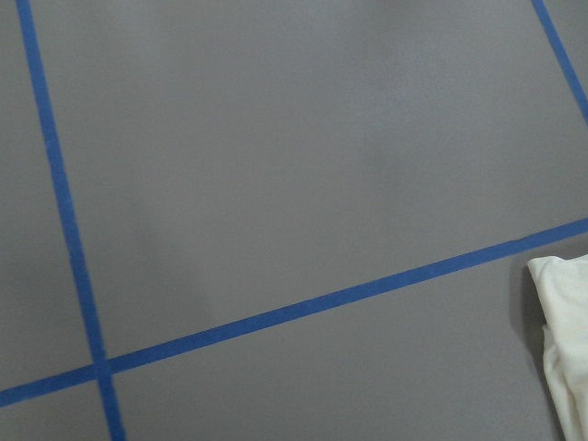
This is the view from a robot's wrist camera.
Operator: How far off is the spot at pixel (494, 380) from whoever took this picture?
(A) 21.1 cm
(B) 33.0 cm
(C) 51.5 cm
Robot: B
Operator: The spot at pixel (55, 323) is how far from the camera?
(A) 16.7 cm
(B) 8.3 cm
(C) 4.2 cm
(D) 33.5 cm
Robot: D
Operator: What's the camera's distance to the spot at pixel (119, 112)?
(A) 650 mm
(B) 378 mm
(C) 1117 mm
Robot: B
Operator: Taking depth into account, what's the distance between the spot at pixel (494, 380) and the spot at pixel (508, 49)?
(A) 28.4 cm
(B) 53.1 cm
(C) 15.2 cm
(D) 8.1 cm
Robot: A
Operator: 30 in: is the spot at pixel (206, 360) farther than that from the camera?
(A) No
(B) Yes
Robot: A
